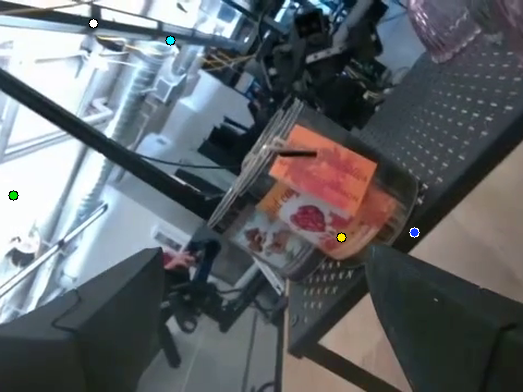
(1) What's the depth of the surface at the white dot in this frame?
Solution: The camera is 242.9 centimeters from the surface at the white dot.
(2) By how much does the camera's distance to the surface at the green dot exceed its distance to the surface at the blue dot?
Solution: Estimated 279.3 centimeters.
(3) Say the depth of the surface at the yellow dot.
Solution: 21.9 centimeters.
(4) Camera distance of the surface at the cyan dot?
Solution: I'd say 307.0 centimeters.
